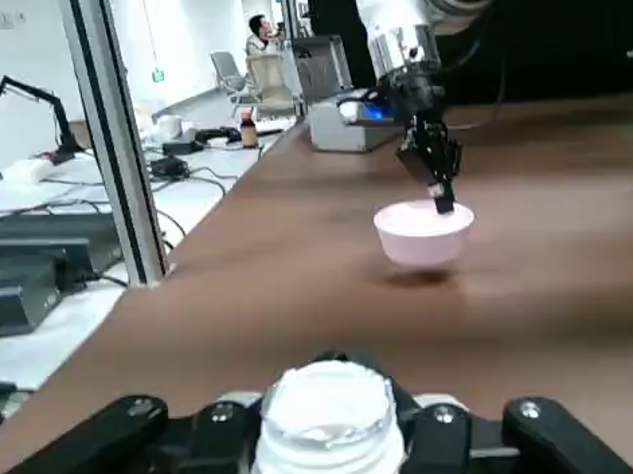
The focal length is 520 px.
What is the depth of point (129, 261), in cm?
67.3
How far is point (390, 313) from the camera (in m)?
0.584
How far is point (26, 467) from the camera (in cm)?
8.5
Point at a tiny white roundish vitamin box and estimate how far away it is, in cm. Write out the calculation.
Position in the image: (327, 443)
Opposite edges: (260, 437), (402, 437)
Size in pixels = 402 − 260 = 142 px
Physical size ≈ 2.8 cm
Distance = focal length × physical size ÷ size in pixels = 520 × 2.8 ÷ 142 = 10.3 cm
